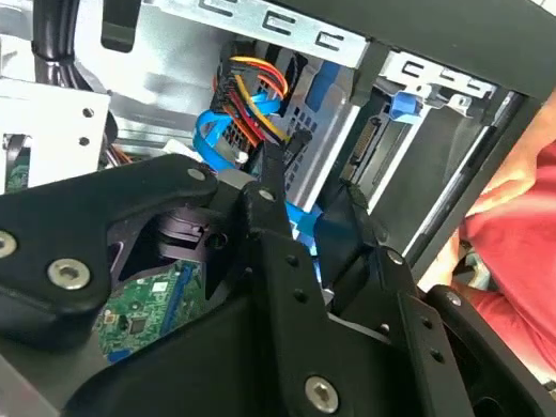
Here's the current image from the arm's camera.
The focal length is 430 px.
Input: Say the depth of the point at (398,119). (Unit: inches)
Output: 8.0 in
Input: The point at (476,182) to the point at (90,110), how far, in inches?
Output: 8.3 in
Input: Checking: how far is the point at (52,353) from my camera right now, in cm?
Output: 6.3 cm
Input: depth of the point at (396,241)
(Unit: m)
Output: 0.284 m
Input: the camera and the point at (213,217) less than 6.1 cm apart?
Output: No
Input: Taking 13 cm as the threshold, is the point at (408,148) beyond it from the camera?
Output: Yes
